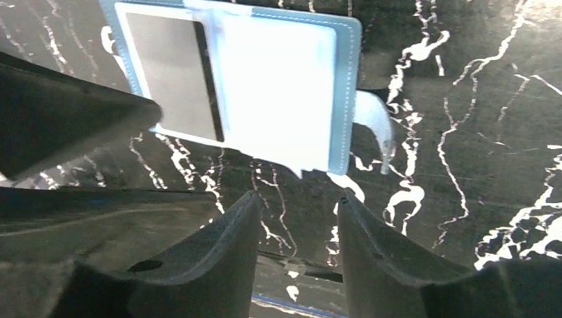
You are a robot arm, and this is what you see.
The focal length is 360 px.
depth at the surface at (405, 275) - 6.3 cm
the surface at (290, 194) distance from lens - 27.9 cm
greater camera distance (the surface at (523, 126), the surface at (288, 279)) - The surface at (288, 279)
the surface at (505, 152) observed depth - 18.9 cm
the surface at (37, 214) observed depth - 10.2 cm
